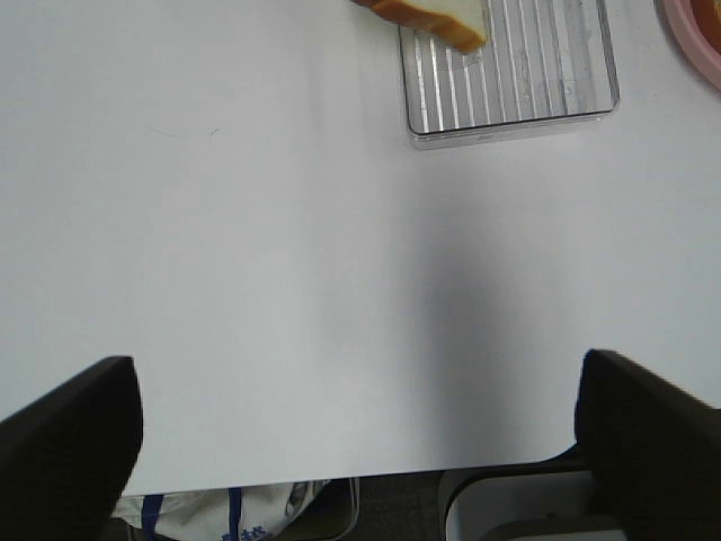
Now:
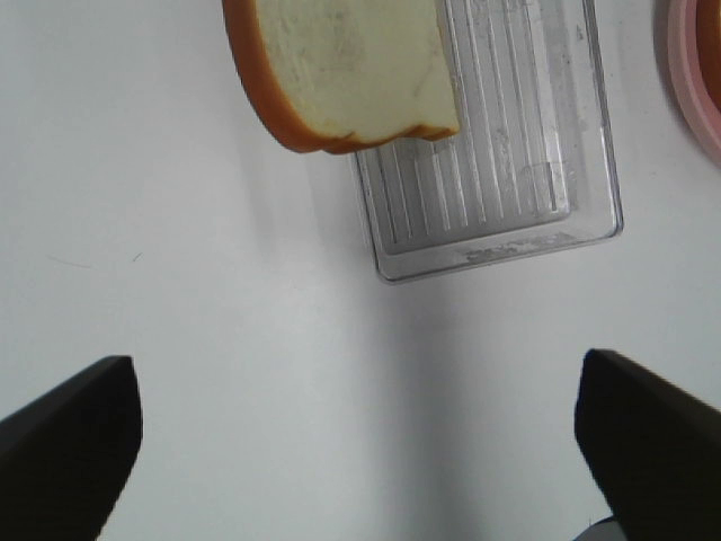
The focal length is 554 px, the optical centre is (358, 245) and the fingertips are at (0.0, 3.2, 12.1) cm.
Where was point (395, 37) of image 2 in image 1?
out of view
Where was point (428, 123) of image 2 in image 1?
[460, 19]
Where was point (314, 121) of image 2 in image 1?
out of view
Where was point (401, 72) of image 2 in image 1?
out of view
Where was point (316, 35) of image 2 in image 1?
out of view
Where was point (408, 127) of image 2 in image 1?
[443, 15]
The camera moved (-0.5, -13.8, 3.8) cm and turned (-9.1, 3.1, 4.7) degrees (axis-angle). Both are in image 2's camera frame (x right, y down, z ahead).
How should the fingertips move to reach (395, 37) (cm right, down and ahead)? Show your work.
Match in image 1: out of view, so can't triangulate
Estimated depth ≈ 27.5 cm
Right of the camera = (x - centre x) × depth / focal length = (395 - 358) × 27.5 / 554 = 1.8 cm
Down from the camera = (y - centre y) × depth / focal length = (37 - 245) × 27.5 / 554 = -10.3 cm
From the fingertips = (right, down, depth) - fingertips = (1.8, -10.3, 27.5) - (0.0, 3.2, 12.1) = (1.8, -13.5, 15.4) cm
Between the fingers? no
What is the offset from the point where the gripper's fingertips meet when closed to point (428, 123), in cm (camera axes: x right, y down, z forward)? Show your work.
Match in image 1: (460, 19)
Lens distortion: small
Without the rotation = (460, 19) rotated by (9.1, -3.1, -4.7) degrees = (412, -97)
Disparity in y = -97 - 123 = -220 px
Pixels from centre = -97 - 245 = -342 px
Depth = (focal length × move down - pixels from centre × move ahead) / disparity = (554 × (-13.8) - (-342) × 3.8) / (-220) = (-7645.2 - (-1299.6)) / (-220) = -6345.6 / (-220) = 28.8 cm
Right of the camera = (x - centre x) × depth / focal length = (428 - 358) × 28.8 / 554 = 3.6 cm
Down from the camera = (y - centre y) × depth / focal length = (123 - 245) × 28.8 / 554 = -6.3 cm
From the fingertips = (right, down, depth) - fingertips = (3.6, -6.3, 28.8) - (0.0, 3.2, 12.1) = (3.6, -9.5, 16.7) cm
Between the fingers? no
